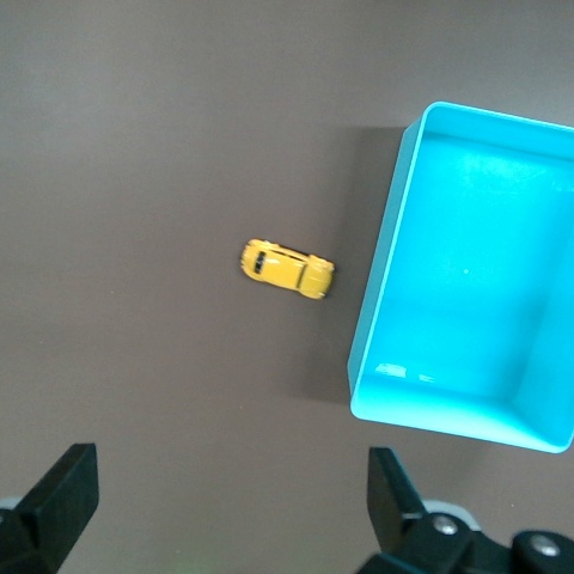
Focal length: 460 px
The forward distance from the fingertips along the gripper's pointing direction to the yellow beetle car is 37.0 cm.
The side offset from the fingertips to the yellow beetle car works out to 2.1 cm right.
